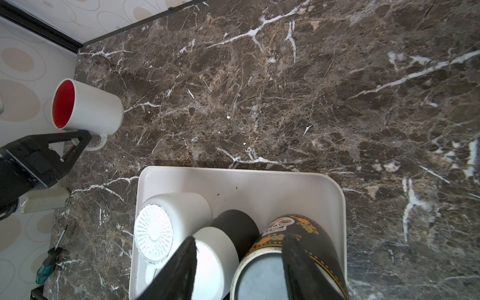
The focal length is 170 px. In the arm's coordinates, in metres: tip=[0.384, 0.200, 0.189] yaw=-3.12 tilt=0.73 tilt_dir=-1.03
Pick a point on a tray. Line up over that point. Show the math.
Tray: at (269, 194)
Going straight down, the gripper lands at: (284, 201)
Offset right in the picture ≈ -0.023 m
Offset up in the picture ≈ 0.008 m
Picture right, in the arm's axes = (cos(yaw), sin(yaw)) = (cos(-3.12), sin(-3.12)) = (-1.000, -0.022)
Picture up, in the arm's axes = (-sin(yaw), cos(yaw)) = (0.022, -1.000)
Move = offset right * picture right + offset up * picture up = -0.023 * (-1.000, -0.022) + 0.008 * (0.022, -1.000) = (0.023, -0.007) m
Target = tip + move = (0.384, 0.200) + (0.023, -0.007) = (0.407, 0.193) m
Distance to move = sqrt(0.023^2 + (-0.007)^2) = 0.024 m
Already lined up (within 0.02 m)? 0.024 >= 0.02, so no
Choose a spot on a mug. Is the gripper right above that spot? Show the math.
Mug: at (87, 108)
Going straight down, the gripper lands at: (284, 201)
Offset right in the picture ≈ -0.309 m
Offset up in the picture ≈ 0.145 m
Picture right, in the arm's axes = (cos(yaw), sin(yaw)) = (cos(-3.12), sin(-3.12)) = (-1.000, -0.022)
Picture up, in the arm's axes = (-sin(yaw), cos(yaw)) = (0.022, -1.000)
Move = offset right * picture right + offset up * picture up = -0.309 * (-1.000, -0.022) + 0.145 * (0.022, -1.000) = (0.312, -0.138) m
Target = tip + move = (0.384, 0.200) + (0.312, -0.138) = (0.696, 0.062) m
Distance to move = sqrt(0.312^2 + (-0.138)^2) = 0.341 m
Lined up (within 0.02 m)? 0.341 >= 0.02, so no
